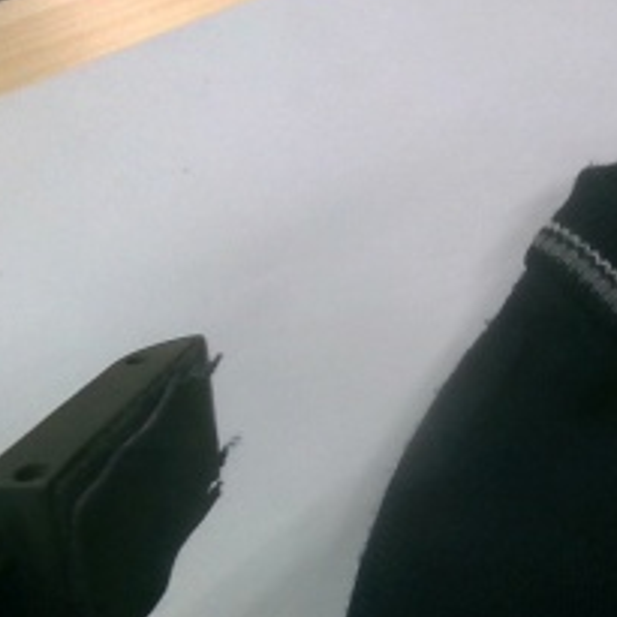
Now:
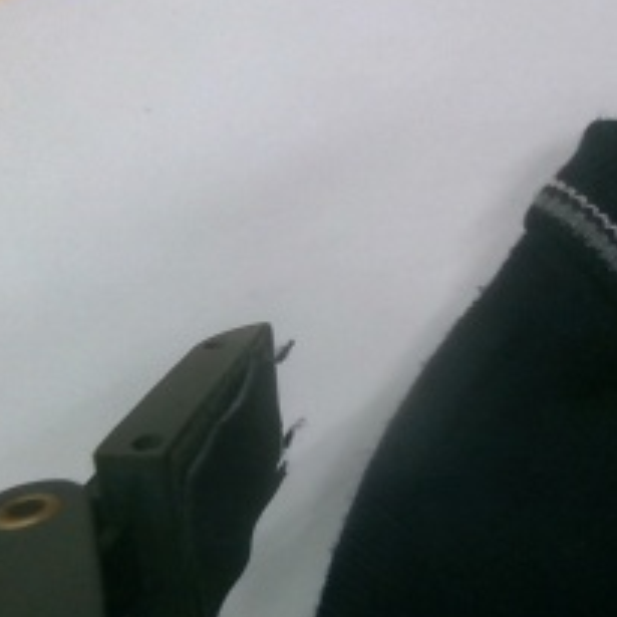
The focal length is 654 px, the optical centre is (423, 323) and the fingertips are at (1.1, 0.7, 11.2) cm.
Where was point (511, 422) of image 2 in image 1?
[516, 440]
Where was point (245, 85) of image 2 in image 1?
[269, 145]
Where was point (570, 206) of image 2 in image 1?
[565, 245]
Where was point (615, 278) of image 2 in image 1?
[607, 309]
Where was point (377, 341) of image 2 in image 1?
[393, 372]
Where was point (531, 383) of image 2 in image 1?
[534, 406]
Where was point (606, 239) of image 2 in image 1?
[598, 274]
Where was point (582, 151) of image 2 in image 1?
[574, 196]
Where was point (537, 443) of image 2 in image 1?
[539, 459]
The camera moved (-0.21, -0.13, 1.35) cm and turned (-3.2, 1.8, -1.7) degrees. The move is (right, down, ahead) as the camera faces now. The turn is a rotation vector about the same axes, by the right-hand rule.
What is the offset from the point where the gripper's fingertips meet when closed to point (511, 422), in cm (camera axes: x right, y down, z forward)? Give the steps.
Match in image 1: (516, 440)
Lens distortion: small, but the shift is too small to rely on once the turn is undone
Depth by eye: about 10.4 cm
Right of the camera = (x - centre x) * depth / focal length = (511 - 423) * 10.4 / 654 = 1.4 cm
Down from the camera = (y - centre y) * depth / focal length = (422 - 323) * 10.4 / 654 = 1.6 cm
Offset = (right, down, depth) - fingertips = (1.4, 1.6, 10.4) - (1.1, 0.7, 11.2) = (0.3, 0.9, -0.8) cm
Between the fingers? yes
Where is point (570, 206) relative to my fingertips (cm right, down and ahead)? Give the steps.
Match in image 1: (565, 245)
Lens distortion: small
Without the rotation = (565, 245) rotated by (3.2, -1.8, 1.7) degrees = (547, 212)
Shift in x = 547 - 570 = -23 px
Pixels from centre = 547 - 423 = 124 px
Depth = (focal length * move right - pixels from centre * move ahead) / shift = (654 * (-0.21) - 124 * 1.35) / (-23) = (-137.34 - 167.4) / (-23) = -304.74 / (-23) = 13.2 cm
Right of the camera = (x - centre x) * depth / focal length = (570 - 423) * 13.2 / 654 = 3.0 cm
Down from the camera = (y - centre y) * depth / focal length = (206 - 323) * 13.2 / 654 = -2.4 cm
Offset = (right, down, depth) - fingertips = (3.0, -2.4, 13.2) - (1.1, 0.7, 11.2) = (1.9, -3.1, 2.0) cm
Between the fingers? no
